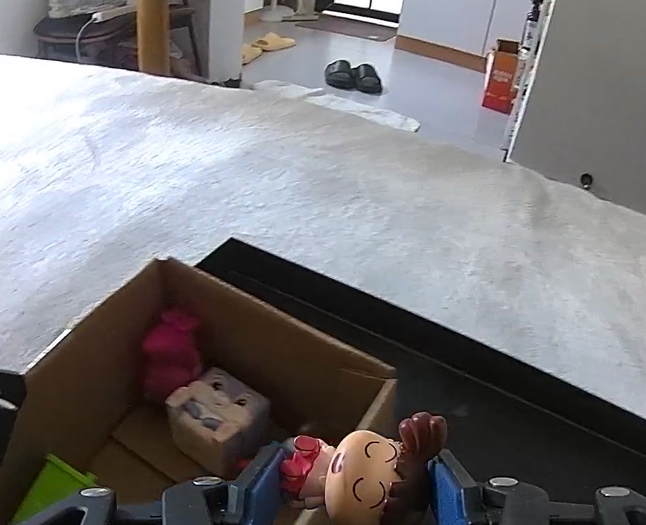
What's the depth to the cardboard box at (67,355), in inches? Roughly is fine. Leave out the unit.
9
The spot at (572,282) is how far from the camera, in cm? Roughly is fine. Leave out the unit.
46
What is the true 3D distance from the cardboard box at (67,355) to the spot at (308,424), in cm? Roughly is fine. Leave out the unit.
13
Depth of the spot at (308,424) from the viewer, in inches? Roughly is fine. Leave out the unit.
11
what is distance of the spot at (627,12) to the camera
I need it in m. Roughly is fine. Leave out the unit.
1.09
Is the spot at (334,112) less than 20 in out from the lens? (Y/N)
N
